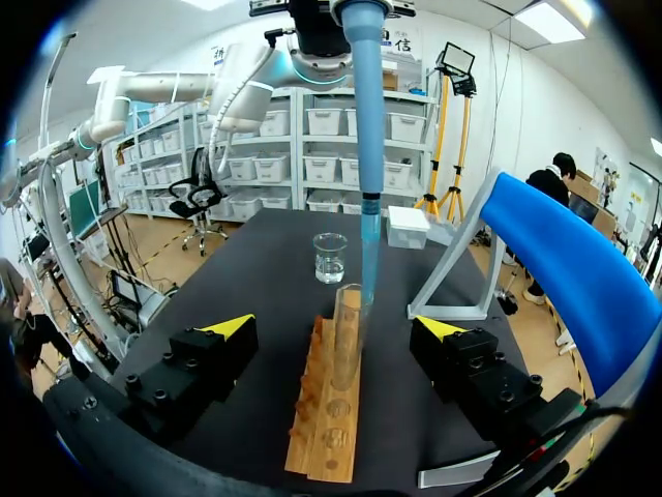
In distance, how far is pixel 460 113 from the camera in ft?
5.624

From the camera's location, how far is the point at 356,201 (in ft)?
6.934

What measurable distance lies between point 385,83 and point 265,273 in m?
1.893

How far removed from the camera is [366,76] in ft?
0.202

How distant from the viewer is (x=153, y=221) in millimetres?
2446

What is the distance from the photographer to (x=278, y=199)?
6.723 feet

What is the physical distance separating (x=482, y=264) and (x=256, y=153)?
2531 mm

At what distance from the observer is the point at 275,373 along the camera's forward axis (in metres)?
0.258

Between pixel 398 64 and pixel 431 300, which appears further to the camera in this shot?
pixel 398 64

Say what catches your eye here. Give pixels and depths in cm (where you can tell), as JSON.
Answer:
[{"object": "pipette", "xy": [364, 155], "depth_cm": 7.9}, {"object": "test tube", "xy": [351, 335]}, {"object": "blue stand", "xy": [579, 260]}]

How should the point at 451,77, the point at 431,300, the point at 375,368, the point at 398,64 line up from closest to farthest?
the point at 375,368
the point at 431,300
the point at 451,77
the point at 398,64

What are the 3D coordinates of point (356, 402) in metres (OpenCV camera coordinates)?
(0.019, 0.146, 0.159)

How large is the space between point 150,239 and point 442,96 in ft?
11.105

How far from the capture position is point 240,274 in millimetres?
441

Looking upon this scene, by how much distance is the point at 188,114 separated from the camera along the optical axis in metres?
1.746

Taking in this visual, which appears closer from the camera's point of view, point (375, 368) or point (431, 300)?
point (375, 368)

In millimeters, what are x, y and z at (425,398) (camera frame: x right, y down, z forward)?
(122, 211, 220)

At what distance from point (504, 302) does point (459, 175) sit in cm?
115.1
